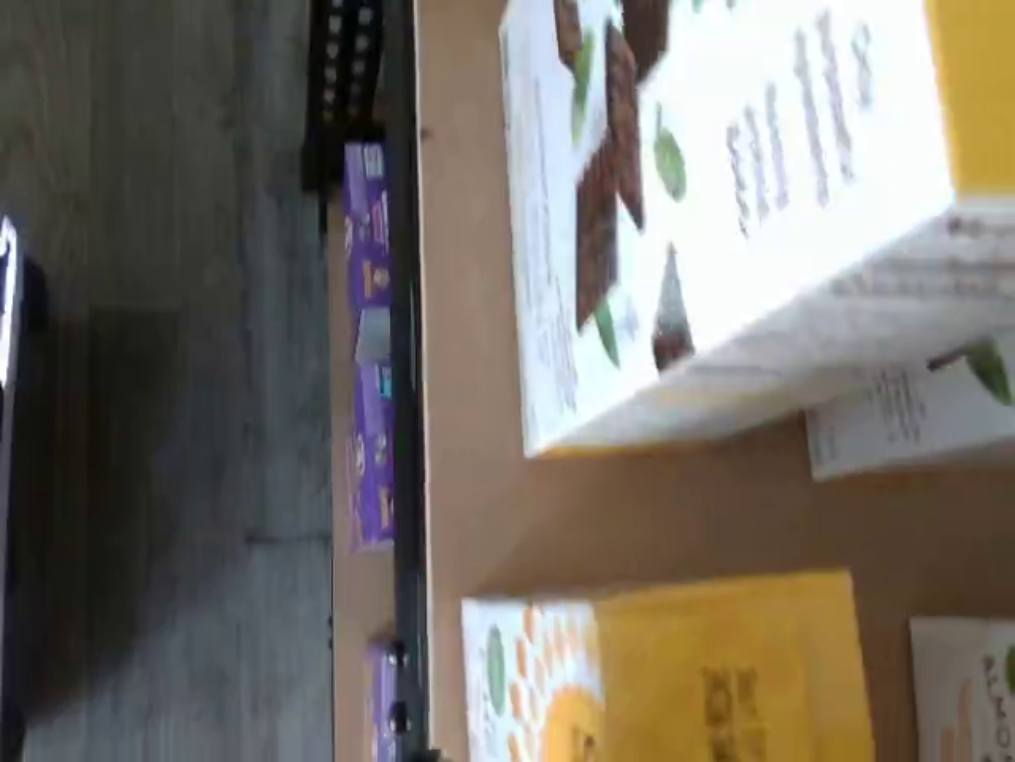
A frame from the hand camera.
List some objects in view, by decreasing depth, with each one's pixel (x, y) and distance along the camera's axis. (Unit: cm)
- purple box: [365, 183]; 77.3 cm
- purple box: [373, 711]; 75.5 cm
- white snack box: [963, 669]; 28.1 cm
- white snack box: [958, 405]; 24.2 cm
- white snack box: [524, 661]; 18.9 cm
- white snack box: [725, 216]; 15.0 cm
- yellow and white box: [760, 669]; 14.7 cm

